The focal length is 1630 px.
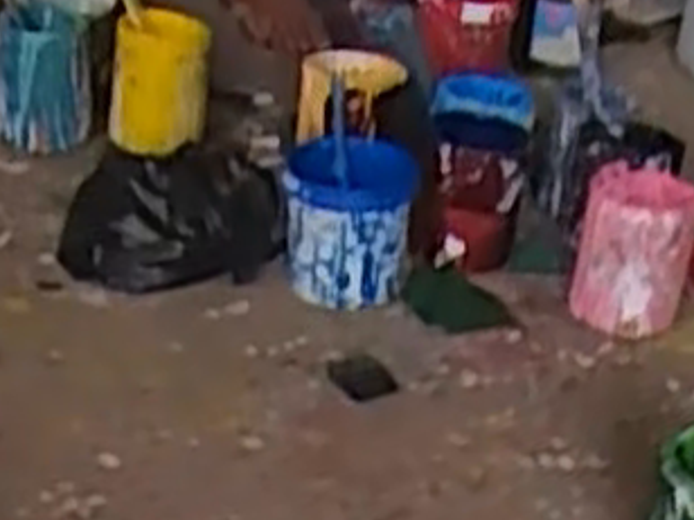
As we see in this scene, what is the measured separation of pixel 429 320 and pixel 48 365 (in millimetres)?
361

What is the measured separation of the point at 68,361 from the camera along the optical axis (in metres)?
1.33

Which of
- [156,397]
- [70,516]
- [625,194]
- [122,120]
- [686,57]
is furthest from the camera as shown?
[686,57]

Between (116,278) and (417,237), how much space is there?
10.63 inches

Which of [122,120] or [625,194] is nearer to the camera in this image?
[625,194]

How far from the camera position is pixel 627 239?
1.43 m

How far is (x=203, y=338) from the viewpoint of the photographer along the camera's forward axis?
1381mm

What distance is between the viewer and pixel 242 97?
1.83 metres

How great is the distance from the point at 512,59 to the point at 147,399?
786mm

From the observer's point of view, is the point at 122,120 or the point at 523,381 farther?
the point at 122,120

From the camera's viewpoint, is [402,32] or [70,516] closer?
[70,516]

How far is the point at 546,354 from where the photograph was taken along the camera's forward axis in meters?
1.43

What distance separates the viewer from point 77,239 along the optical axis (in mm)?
1456

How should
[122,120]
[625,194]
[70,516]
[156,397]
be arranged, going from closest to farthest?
[70,516], [156,397], [625,194], [122,120]

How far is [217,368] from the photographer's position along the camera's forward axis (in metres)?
1.35

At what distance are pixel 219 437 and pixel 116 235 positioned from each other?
24.6 cm

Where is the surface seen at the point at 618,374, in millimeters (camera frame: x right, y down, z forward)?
(238, 101, 1411)

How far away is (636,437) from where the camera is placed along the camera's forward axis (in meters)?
1.35

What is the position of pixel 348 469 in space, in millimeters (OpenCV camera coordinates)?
(1, 163, 1269)

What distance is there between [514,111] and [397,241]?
0.826ft

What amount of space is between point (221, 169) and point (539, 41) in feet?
1.89

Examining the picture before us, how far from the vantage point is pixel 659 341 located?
4.775 feet

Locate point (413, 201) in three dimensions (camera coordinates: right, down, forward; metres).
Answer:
(0.059, -0.052, 1.438)
